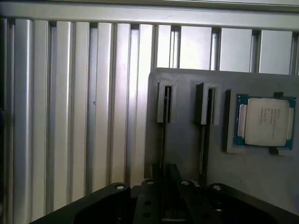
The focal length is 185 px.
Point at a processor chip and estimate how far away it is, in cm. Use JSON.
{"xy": [265, 122], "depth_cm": 16.1}
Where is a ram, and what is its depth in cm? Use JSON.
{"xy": [163, 135], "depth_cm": 17.1}
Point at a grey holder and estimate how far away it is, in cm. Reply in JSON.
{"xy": [184, 144], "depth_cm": 17.5}
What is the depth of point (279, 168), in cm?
17.6
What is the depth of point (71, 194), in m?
0.186
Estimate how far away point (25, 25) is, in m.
0.179
